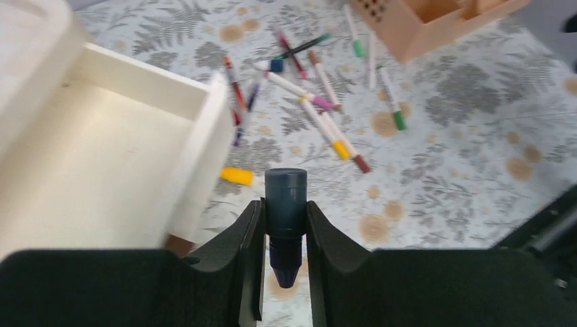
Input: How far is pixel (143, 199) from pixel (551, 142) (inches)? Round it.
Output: 24
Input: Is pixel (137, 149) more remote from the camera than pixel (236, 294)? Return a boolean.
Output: True
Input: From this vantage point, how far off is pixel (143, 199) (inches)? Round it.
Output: 10
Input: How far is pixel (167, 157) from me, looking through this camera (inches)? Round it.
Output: 11
